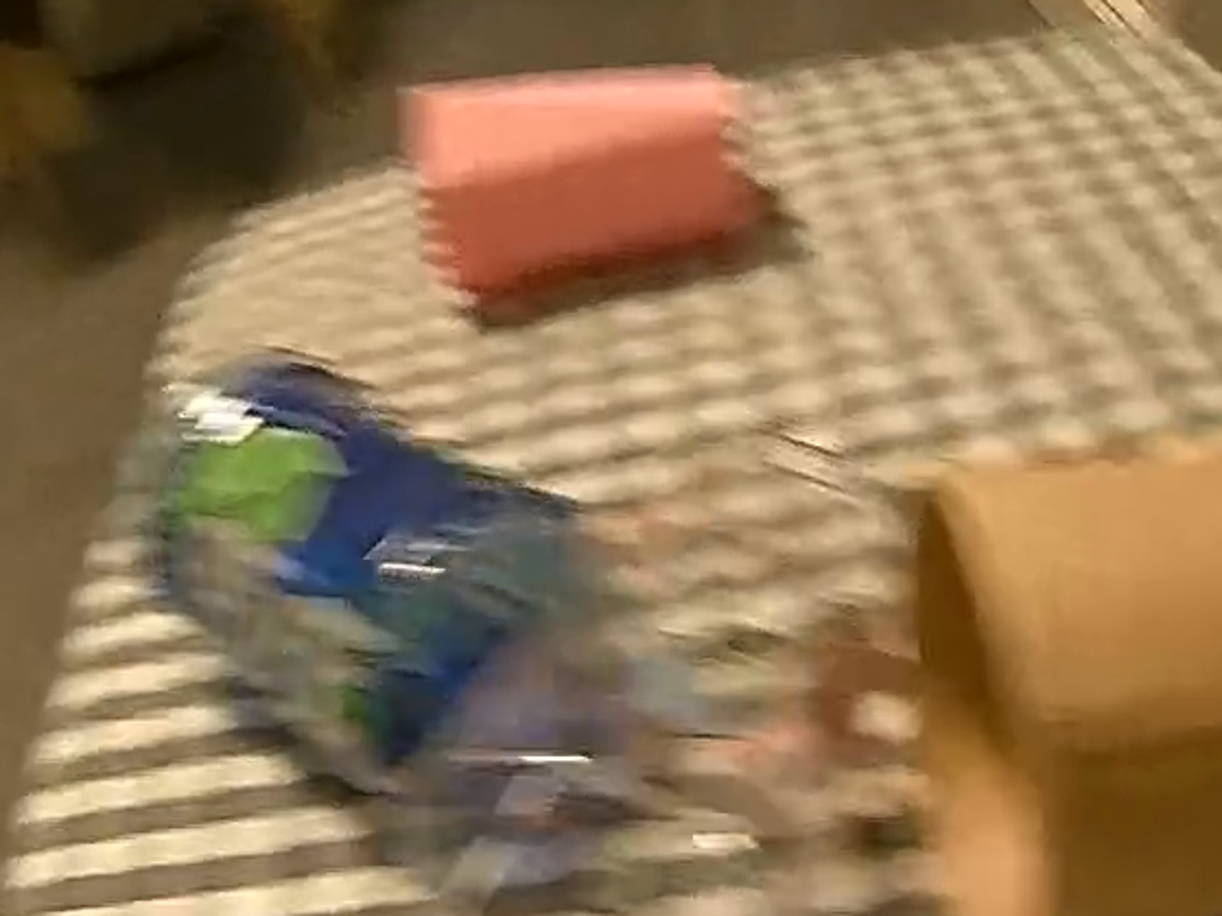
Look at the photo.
Q1. If the robot clears objects from left to right in the image, which does it pick first, the brown paper cup or the blue-labelled bottle @ [363, 584]?
A1. the blue-labelled bottle

Q2. From the camera's angle, does the blue-labelled bottle @ [363, 584] head right if it's pushed at the brown paper cup?
A2. yes

